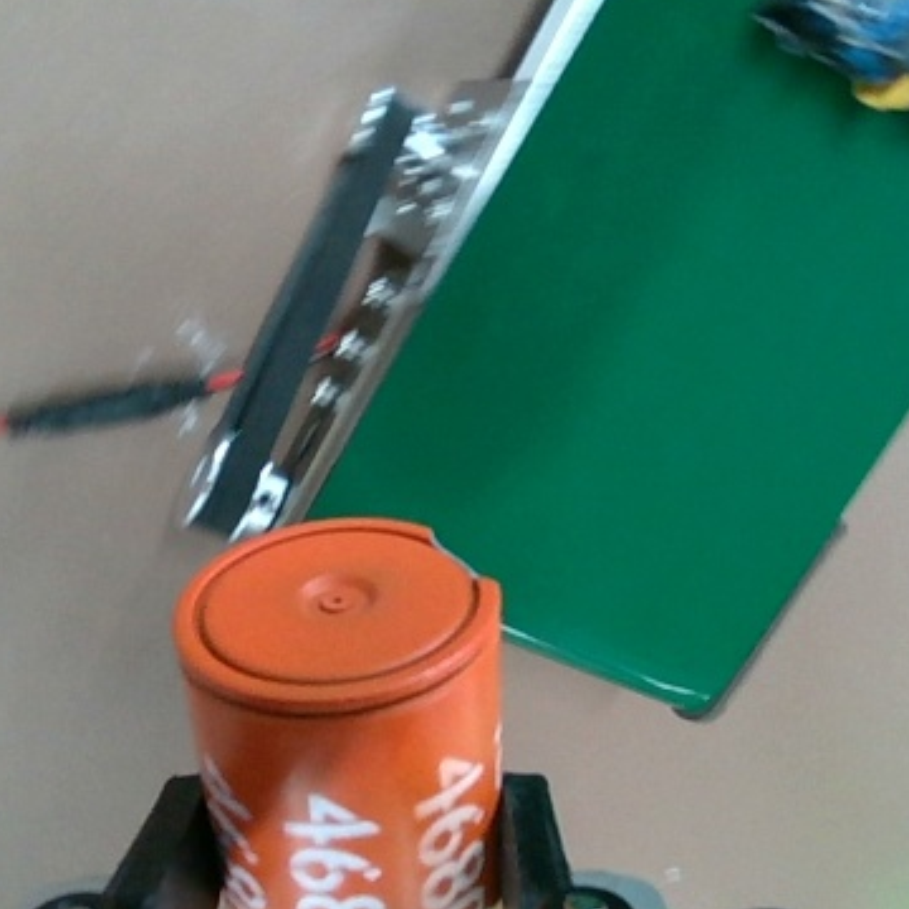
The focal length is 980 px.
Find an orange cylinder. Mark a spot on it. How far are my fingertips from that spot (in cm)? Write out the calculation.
Where the fingertips would meet: at (358, 827), depth ≈ 16.4 cm
Orange cylinder: at (342, 642), depth ≈ 12.4 cm
Forward = object depth - fingertip depth = 12.4 - 16.4 = -4.0 cm
Right of the fingertips ≈ 0.1 cm
Down from the fingertips ≈ -3.9 cm
Distance = √(forward² + right² + down²) = √((-4.0)² + 0.1² + (-3.9)²) = 5.6 cm
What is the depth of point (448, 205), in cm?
24.4
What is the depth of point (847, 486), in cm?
28.9
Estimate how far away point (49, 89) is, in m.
0.265
